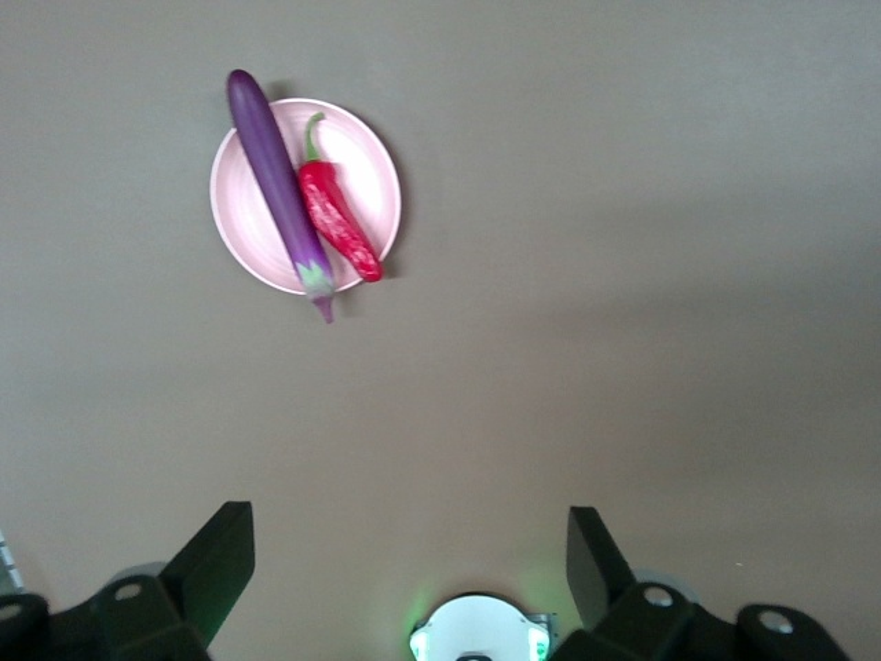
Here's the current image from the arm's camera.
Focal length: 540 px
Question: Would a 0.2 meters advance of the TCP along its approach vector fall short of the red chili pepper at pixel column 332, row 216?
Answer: Yes.

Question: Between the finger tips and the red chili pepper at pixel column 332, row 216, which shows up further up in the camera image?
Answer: In the camera image, the red chili pepper at pixel column 332, row 216 appears further up.

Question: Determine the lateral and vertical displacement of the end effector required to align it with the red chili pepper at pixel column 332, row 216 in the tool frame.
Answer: It's 101 millimeters to the left and 148 millimeters up in the gripper's frame.

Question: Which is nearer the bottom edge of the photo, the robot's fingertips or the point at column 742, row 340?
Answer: The robot's fingertips are nearer the bottom of the photo than the point at column 742, row 340.

